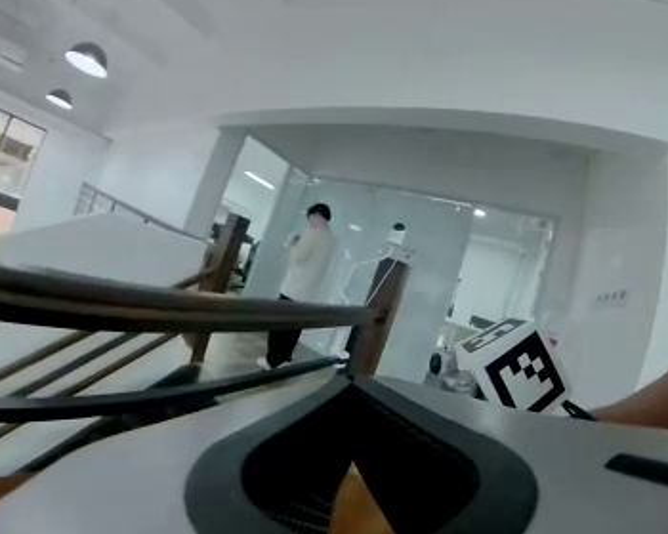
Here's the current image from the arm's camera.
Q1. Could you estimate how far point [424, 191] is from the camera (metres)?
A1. 3.418 metres

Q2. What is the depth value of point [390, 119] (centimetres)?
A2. 168.7 centimetres

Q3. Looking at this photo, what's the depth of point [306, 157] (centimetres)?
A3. 406.7 centimetres

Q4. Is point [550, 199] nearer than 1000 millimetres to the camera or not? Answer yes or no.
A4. no

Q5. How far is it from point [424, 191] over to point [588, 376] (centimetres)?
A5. 265.8 centimetres

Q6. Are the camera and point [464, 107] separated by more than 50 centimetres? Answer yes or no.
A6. yes

